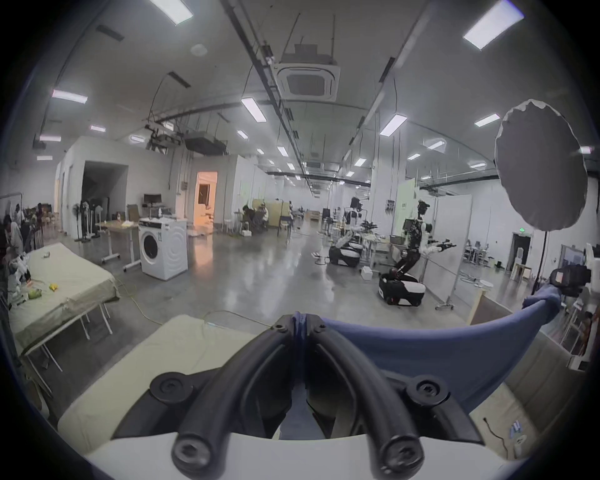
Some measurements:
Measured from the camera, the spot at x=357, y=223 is 4.317 m away.
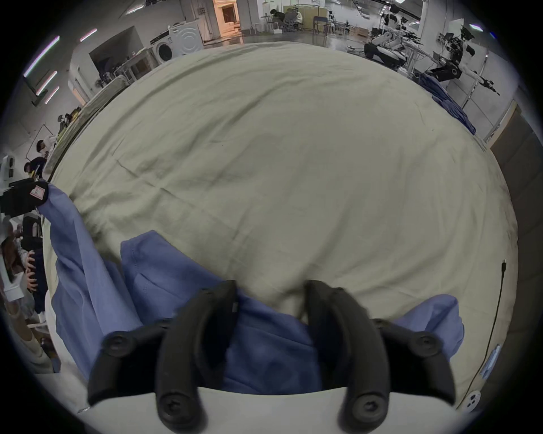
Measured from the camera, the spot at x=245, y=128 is 0.153 m away.
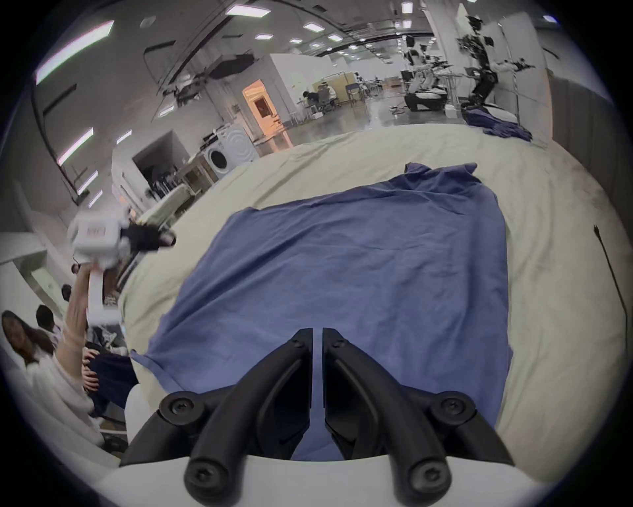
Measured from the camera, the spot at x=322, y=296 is 0.221 m away.
